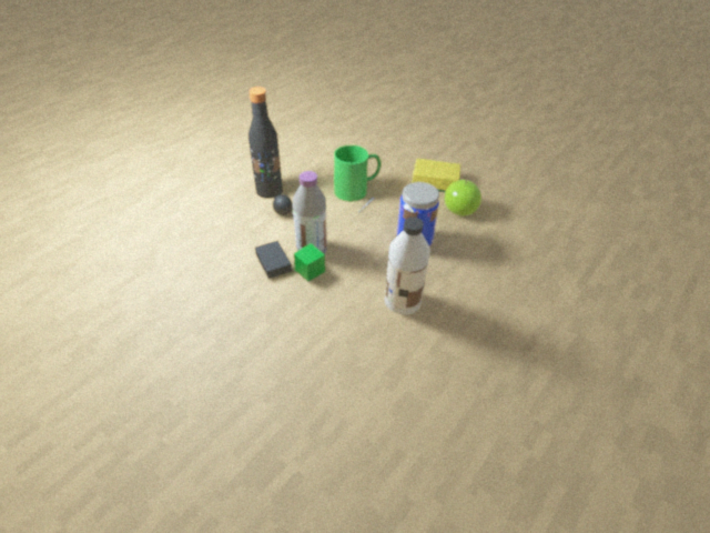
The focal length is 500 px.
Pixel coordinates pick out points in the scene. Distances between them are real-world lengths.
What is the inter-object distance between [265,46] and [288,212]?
0.903 m

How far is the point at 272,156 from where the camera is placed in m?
1.024

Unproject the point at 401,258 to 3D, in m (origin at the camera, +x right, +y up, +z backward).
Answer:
(0.072, 0.013, -0.784)

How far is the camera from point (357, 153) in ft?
3.552

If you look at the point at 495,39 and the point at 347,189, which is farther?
the point at 495,39

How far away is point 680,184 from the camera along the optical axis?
1163mm

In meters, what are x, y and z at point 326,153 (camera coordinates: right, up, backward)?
(-0.069, 0.273, -1.223)

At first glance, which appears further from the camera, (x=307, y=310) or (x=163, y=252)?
(x=163, y=252)

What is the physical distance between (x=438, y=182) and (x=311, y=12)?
3.839ft

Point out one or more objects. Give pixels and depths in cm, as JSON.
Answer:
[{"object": "box", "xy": [273, 259], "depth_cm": 92.9}, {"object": "bottle", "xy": [407, 269], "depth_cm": 79.2}]

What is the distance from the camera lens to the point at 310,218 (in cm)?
89.3

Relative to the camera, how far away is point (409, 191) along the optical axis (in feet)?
3.025

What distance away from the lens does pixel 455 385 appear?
0.772 meters

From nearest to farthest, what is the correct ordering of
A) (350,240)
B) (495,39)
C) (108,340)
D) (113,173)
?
(108,340) < (350,240) < (113,173) < (495,39)

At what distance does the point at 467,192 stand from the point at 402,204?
0.170 meters

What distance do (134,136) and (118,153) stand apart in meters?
0.083

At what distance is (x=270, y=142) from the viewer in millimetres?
1001

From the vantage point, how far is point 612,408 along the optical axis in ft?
2.465
